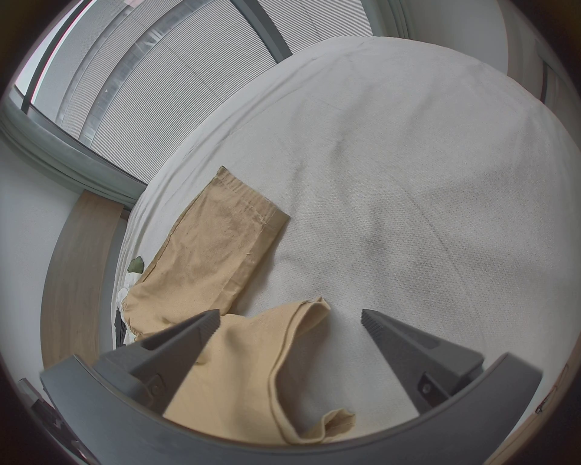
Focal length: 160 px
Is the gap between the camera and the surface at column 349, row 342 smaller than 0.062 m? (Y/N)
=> N
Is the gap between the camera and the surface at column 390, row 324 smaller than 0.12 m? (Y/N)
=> Y
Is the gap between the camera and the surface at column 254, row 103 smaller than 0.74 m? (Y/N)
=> Y
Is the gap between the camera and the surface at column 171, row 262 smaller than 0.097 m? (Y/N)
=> N
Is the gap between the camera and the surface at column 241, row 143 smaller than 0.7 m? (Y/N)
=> Y
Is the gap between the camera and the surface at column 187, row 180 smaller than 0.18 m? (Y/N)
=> N
